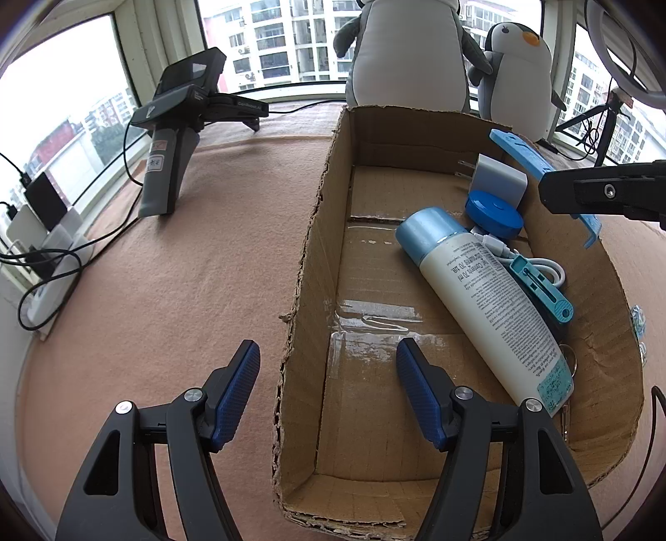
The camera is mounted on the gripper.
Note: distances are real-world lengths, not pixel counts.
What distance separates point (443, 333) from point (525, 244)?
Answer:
Point (443, 333) and point (525, 244) are 11.1 cm apart.
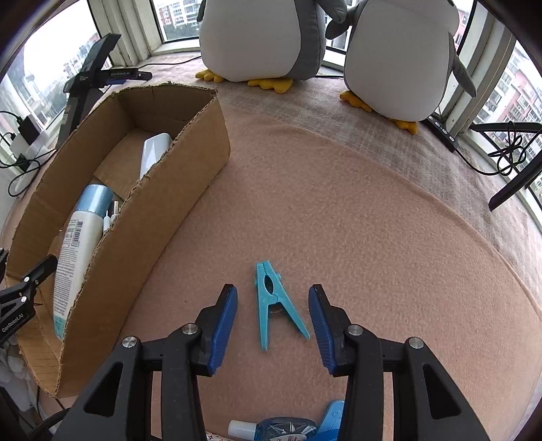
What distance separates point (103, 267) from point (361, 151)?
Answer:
Point (103, 267) and point (361, 151) are 21.7 cm apart.
